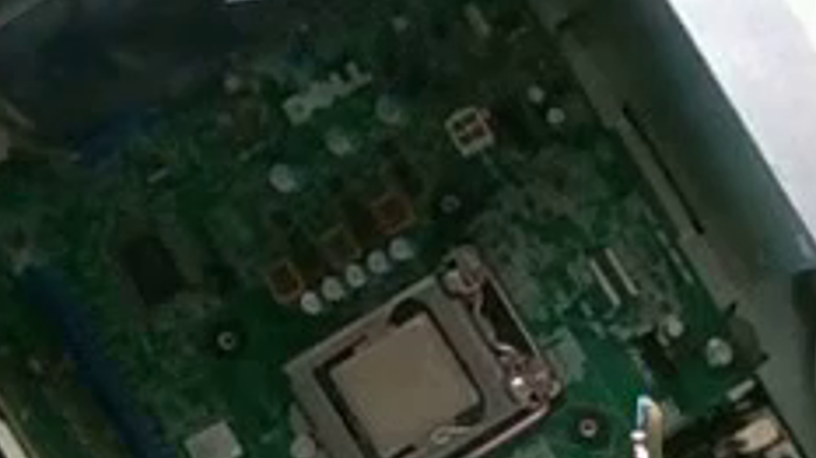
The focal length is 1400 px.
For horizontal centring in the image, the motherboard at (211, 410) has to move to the right.
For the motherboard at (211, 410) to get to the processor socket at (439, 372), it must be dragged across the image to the right.
